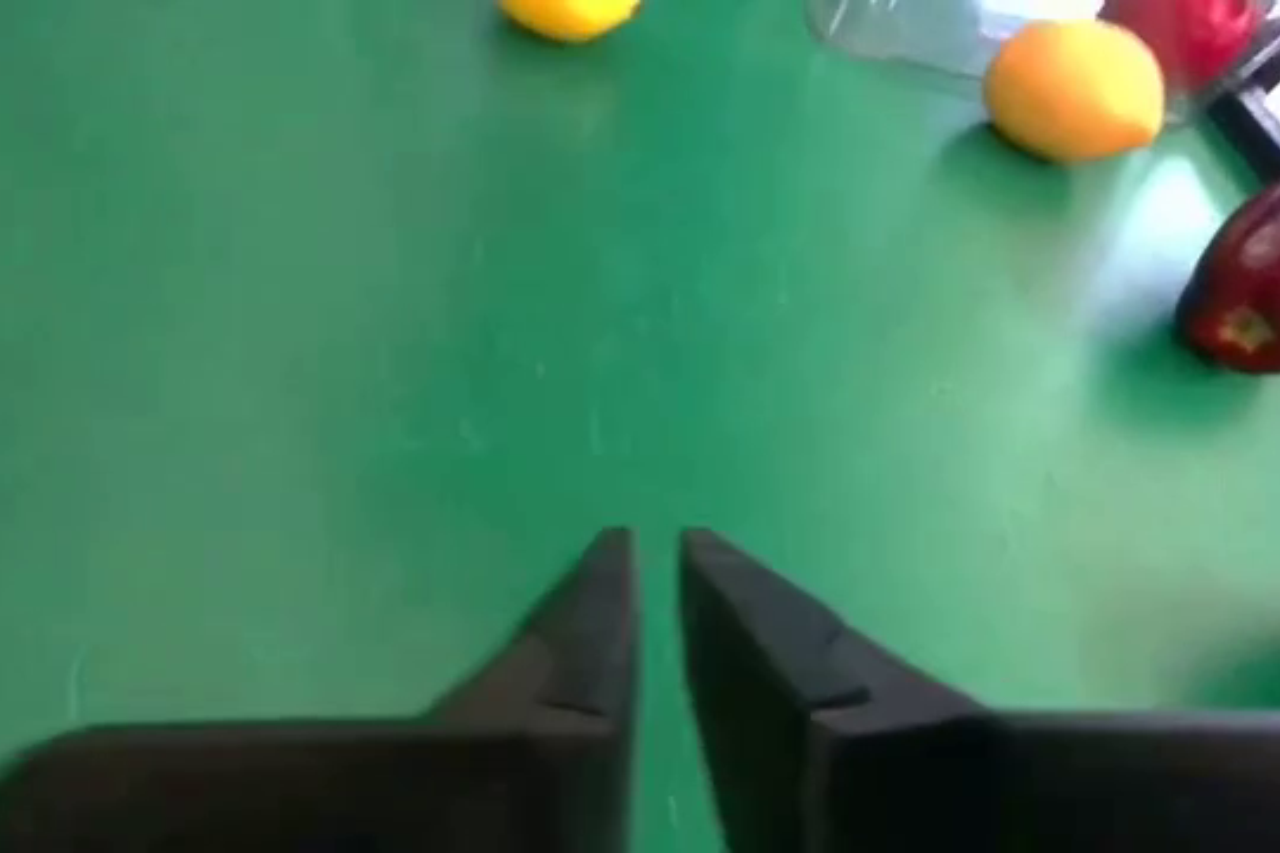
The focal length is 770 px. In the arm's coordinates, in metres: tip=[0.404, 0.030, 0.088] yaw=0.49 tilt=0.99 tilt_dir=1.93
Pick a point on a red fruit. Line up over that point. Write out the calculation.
Red fruit: at (1259, 306)
Spot straight below the gripper: (568, 726)
Gap right in the image ≈ 0.252 m
Gap up in the image ≈ 0.154 m
Image right, in the arm's axes = (cos(yaw), sin(yaw)) = (cos(0.49), sin(0.49)) = (0.882, 0.471)
Image up, in the arm's axes = (-sin(yaw), cos(yaw)) = (-0.471, 0.882)
Move = gap right × image right + gap up × image up = 0.252 × (0.882, 0.471) + 0.154 × (-0.471, 0.882) = (0.150, 0.255) m
Goal = tip + move = (0.404, 0.030) + (0.150, 0.255) = (0.554, 0.285) m
Length of the move = √(0.150² + 0.255²) = 0.296 m
Lined up before moving (within 0.02 m)? 0.296 ≥ 0.02, so no
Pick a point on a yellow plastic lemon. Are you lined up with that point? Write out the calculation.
Yellow plastic lemon: at (1074, 72)
Spot straight below the gripper: (568, 726)
Gap right in the image ≈ 0.212 m
Gap up in the image ≈ 0.277 m
Image right, in the arm's axes = (cos(yaw), sin(yaw)) = (cos(0.49), sin(0.49)) = (0.882, 0.471)
Image up, in the arm's axes = (-sin(yaw), cos(yaw)) = (-0.471, 0.882)
Move = gap right × image right + gap up × image up = 0.212 × (0.882, 0.471) + 0.277 × (-0.471, 0.882) = (0.057, 0.344) m
Goal = tip + move = (0.404, 0.030) + (0.057, 0.344) = (0.461, 0.374) m
Length of the move = √(0.057² + 0.344²) = 0.349 m
Lined up (within 0.02 m)? 0.349 ≥ 0.02, so no
